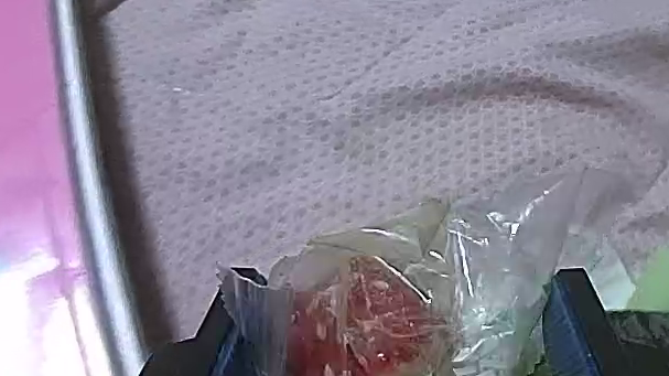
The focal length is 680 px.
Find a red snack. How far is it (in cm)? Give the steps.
Pixel: (363, 339)
Edges: (289, 337), (446, 350)
Span in pixels = √((446 - 289)² + (350 - 337)²) = 158 px
Physical span ≈ 2.6 cm
Depth = focal length · physical span / span in pixels = 680 · 2.6 / 158 = 11.2 cm
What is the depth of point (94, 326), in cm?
18.0
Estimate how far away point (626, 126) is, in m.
0.257
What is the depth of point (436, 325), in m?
0.107
